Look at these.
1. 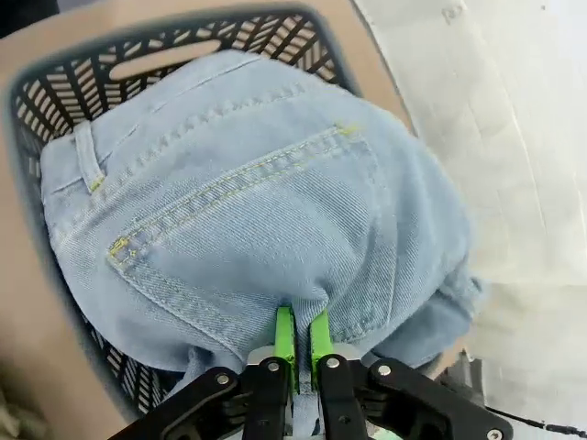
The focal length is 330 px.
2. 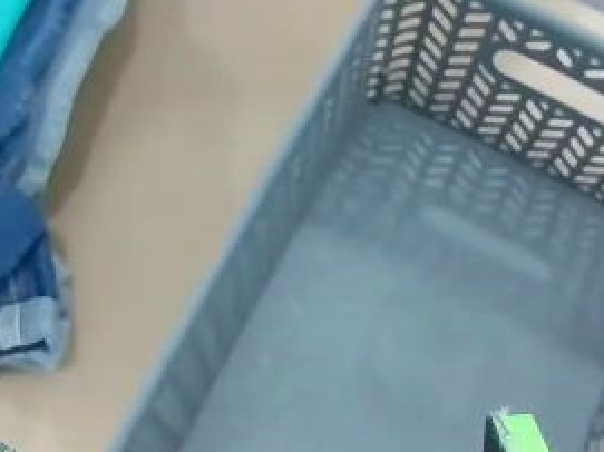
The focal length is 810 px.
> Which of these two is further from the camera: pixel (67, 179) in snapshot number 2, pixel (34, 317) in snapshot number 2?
Pixel (67, 179) in snapshot number 2
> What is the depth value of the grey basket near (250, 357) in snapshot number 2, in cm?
43.2 centimeters
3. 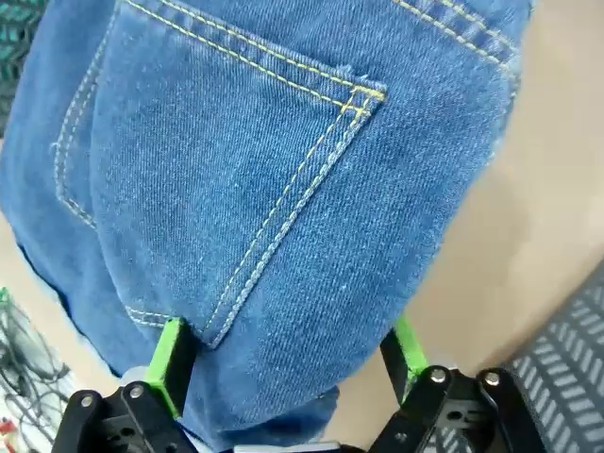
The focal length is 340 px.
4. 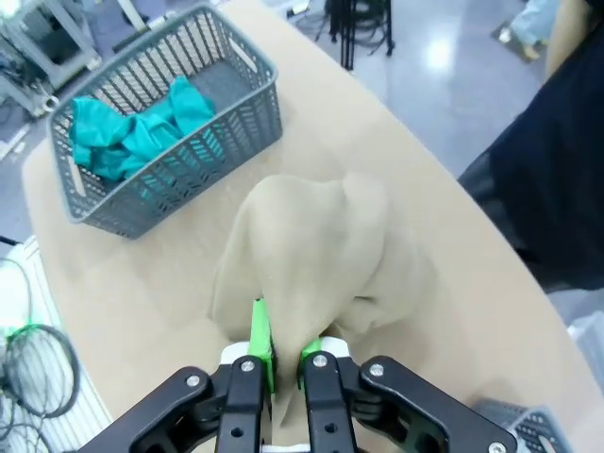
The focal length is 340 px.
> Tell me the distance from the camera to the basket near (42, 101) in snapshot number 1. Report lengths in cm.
15.8 centimeters
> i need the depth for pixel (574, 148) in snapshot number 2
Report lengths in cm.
45.2 centimeters
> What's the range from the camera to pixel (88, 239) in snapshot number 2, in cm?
45.5 centimeters
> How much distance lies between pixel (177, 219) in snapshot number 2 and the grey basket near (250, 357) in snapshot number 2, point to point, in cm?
9.2 centimeters
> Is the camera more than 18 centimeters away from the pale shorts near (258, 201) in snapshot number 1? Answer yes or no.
No
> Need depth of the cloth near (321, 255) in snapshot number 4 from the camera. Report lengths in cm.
11.9 centimeters
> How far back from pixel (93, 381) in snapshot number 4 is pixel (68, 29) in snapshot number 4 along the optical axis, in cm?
95.2 centimeters
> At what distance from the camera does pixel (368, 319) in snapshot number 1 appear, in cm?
14.2 centimeters
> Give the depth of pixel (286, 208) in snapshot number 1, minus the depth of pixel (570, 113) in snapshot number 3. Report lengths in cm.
-3.4 centimeters
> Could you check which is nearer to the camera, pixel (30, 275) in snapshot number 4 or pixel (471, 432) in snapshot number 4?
Pixel (471, 432) in snapshot number 4
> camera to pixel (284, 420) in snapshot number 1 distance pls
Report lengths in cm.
8.0 centimeters
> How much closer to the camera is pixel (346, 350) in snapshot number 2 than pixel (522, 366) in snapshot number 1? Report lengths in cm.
96.0 centimeters
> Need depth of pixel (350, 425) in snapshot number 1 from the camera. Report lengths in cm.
7.6 centimeters
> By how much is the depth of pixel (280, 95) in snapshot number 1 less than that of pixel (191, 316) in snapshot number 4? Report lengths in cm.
28.3 centimeters
